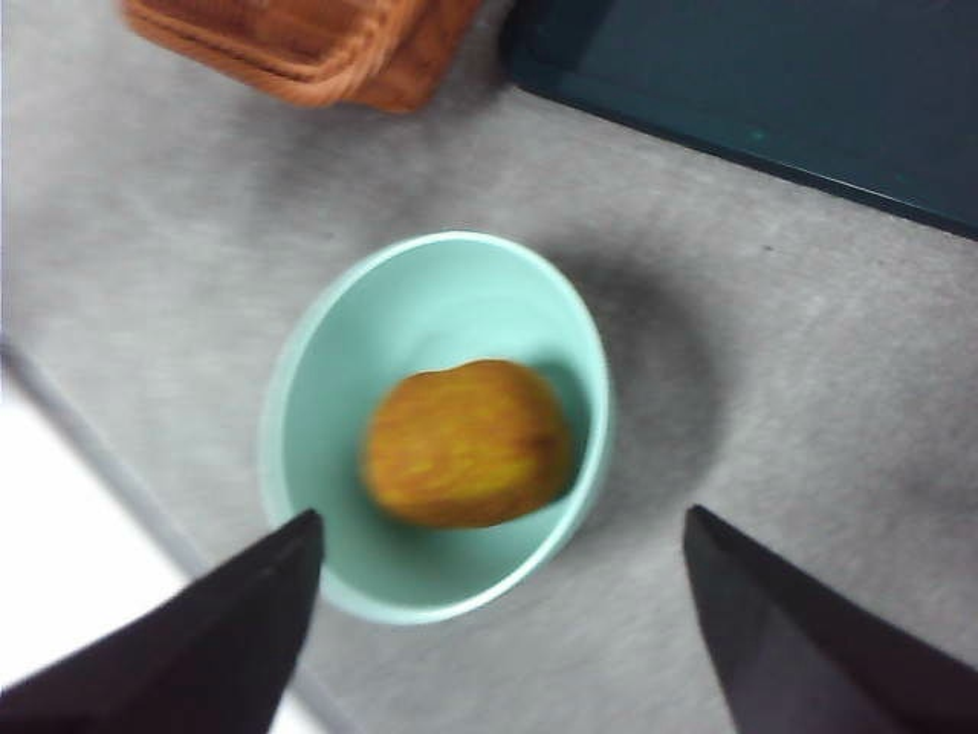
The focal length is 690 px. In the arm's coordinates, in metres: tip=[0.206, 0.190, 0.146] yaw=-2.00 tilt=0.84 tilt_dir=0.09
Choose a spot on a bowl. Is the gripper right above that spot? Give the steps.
Bowl: at (428, 306)
Spot straight below the gripper: (677, 565)
Offset right in the picture ≈ -0.080 m
Offset up in the picture ≈ 0.094 m
Picture right, in the arm's axes = (cos(yaw), sin(yaw)) = (cos(-2.00), sin(-2.00)) = (-0.416, -0.909)
Picture up, in the arm's axes = (-sin(yaw), cos(yaw)) = (0.909, -0.416)
Move = offset right · picture right + offset up · picture up = -0.080 · (-0.416, -0.909) + 0.094 · (0.909, -0.416) = (0.119, 0.034) m
Goal = tip + move = (0.206, 0.190) + (0.119, 0.034) = (0.325, 0.224) m
Length of the move = √(0.119² + 0.034²) = 0.124 m
Lined up (within 0.02 m)? 0.124 ≥ 0.02, so no
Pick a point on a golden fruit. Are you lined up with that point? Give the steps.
Golden fruit: at (466, 444)
Spot straight below the gripper: (677, 565)
Offset right in the picture ≈ -0.051 m
Offset up in the picture ≈ 0.035 m
Picture right, in the arm's axes = (cos(yaw), sin(yaw)) = (cos(-2.00), sin(-2.00)) = (-0.416, -0.909)
Picture up, in the arm's axes = (-sin(yaw), cos(yaw)) = (0.909, -0.416)
Move = offset right · picture right + offset up · picture up = -0.051 · (-0.416, -0.909) + 0.035 · (0.909, -0.416) = (0.053, 0.032) m
Goal = tip + move = (0.206, 0.190) + (0.053, 0.032) = (0.259, 0.222) m
Length of the move = √(0.053² + 0.032²) = 0.062 m
Lined up (within 0.02 m)? 0.062 ≥ 0.02, so no
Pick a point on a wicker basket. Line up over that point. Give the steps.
Wicker basket: at (306, 46)
Spot straight below the gripper: (677, 565)
Offset right in the picture ≈ -0.163 m
Offset up in the picture ≈ 0.254 m
Picture right, in the arm's axes = (cos(yaw), sin(yaw)) = (cos(-2.00), sin(-2.00)) = (-0.416, -0.909)
Picture up, in the arm's axes = (-sin(yaw), cos(yaw)) = (0.909, -0.416)
Move = offset right · picture right + offset up · picture up = -0.163 · (-0.416, -0.909) + 0.254 · (0.909, -0.416) = (0.299, 0.043) m
Goal = tip + move = (0.206, 0.190) + (0.299, 0.043) = (0.505, 0.233) m
Length of the move = √(0.299² + 0.043²) = 0.302 m
Lined up before moving (within 0.02 m)? 0.302 ≥ 0.02, so no
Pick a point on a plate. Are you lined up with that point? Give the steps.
Plate: at (764, 78)
Spot straight below the gripper: (677, 565)
Offset right in the picture ≈ 0.046 m
Offset up in the picture ≈ 0.167 m
Picture right, in the arm's axes = (cos(yaw), sin(yaw)) = (cos(-2.00), sin(-2.00)) = (-0.416, -0.909)
Picture up, in the arm's axes = (-sin(yaw), cos(yaw)) = (0.909, -0.416)
Move = offset right · picture right + offset up · picture up = 0.046 · (-0.416, -0.909) + 0.167 · (0.909, -0.416) = (0.133, -0.111) m
Goal = tip + move = (0.206, 0.190) + (0.133, -0.111) = (0.339, 0.079) m
Length of the move = √(0.133² + (-0.111)²) = 0.173 m
Lined up (within 0.02 m)? 0.173 ≥ 0.02, so no
